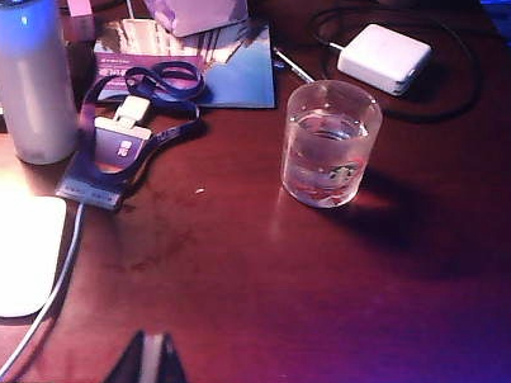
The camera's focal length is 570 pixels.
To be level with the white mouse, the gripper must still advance 12.5 inches.
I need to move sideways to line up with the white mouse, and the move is 6.0 inches to the left.
